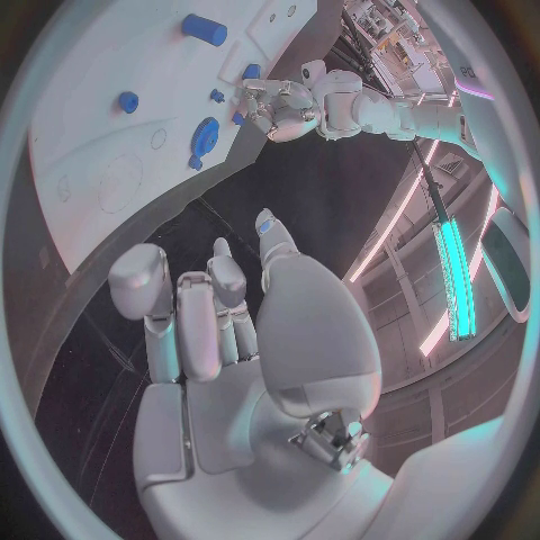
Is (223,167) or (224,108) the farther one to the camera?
(223,167)

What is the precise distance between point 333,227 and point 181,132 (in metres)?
1.186

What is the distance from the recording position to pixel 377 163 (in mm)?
931

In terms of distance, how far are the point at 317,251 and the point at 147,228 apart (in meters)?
1.176

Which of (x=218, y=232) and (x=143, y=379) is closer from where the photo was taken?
(x=143, y=379)

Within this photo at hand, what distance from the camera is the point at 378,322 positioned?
87.82 inches

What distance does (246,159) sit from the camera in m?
0.577

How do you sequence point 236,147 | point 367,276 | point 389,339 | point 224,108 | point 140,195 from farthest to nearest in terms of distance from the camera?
point 367,276 > point 389,339 > point 236,147 > point 224,108 > point 140,195

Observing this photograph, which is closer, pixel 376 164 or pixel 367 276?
pixel 376 164

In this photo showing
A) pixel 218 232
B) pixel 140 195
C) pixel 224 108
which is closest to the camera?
pixel 140 195

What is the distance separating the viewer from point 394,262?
6.728ft

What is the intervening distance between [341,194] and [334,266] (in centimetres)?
49.8

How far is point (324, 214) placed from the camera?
1088 millimetres

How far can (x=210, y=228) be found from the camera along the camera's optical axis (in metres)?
0.893

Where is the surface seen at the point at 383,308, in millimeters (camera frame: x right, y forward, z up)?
(2171, 2241, -571)

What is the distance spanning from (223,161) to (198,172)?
0.118m

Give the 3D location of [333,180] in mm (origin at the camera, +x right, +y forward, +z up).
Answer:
(519, 994, 537)

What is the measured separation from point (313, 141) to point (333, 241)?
0.647 metres

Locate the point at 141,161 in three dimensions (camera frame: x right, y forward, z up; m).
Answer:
(-0.146, 0.127, 0.103)

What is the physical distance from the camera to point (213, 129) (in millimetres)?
205

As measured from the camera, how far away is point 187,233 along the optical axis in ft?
2.511

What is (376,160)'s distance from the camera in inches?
36.21

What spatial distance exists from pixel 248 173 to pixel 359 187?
2.876ft
